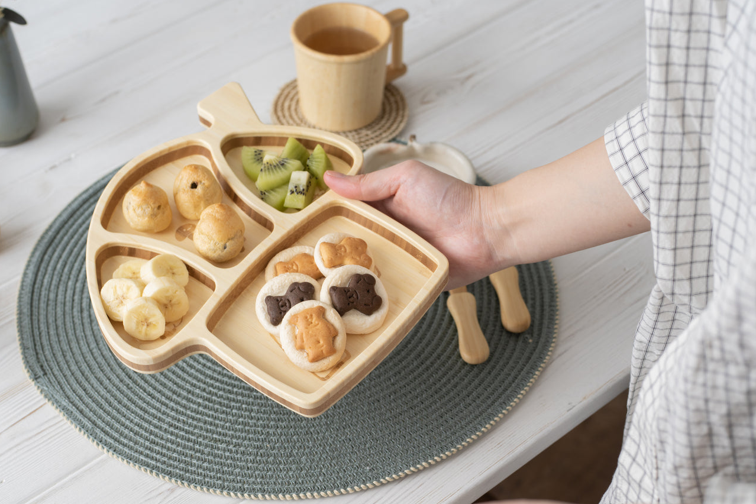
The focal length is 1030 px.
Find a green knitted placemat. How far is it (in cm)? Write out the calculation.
Position in the image: (248, 421)
Endpoints: (26, 365), (509, 408)
Size in pixels = sqrt((509 - 26)^2 + (408 - 365)^2) = 485 px
Actual size ≈ 32.3 cm
Depth = focal length * actual size / size in pixels = 1030 * 32.3 / 485 = 68.6 cm
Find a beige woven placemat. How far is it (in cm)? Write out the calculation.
Position in the image: (359, 136)
Endpoints: (272, 107), (405, 122)
Size in pixels = sqrt((405 - 272)^2 + (122 - 107)^2) = 134 px
Actual size ≈ 11.2 cm
Depth = focal length * actual size / size in pixels = 1030 * 11.2 / 134 = 86.1 cm
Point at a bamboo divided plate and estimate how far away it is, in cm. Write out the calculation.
Position in the image: (245, 273)
Endpoints: (101, 196), (416, 322)
Size in pixels = sqrt((416 - 101)^2 + (322 - 196)^2) = 339 px
Actual size ≈ 22.3 cm
Depth = focal length * actual size / size in pixels = 1030 * 22.3 / 339 = 67.8 cm
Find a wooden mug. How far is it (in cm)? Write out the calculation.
Position in the image: (346, 63)
Endpoints: (328, 129), (362, 6)
Size in pixels = sqrt((362 - 328)^2 + (129 - 6)^2) = 128 px
Actual size ≈ 10.1 cm
Depth = focal length * actual size / size in pixels = 1030 * 10.1 / 128 = 81.3 cm
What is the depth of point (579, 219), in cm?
66.6
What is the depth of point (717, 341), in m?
0.50
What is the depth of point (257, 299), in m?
0.65
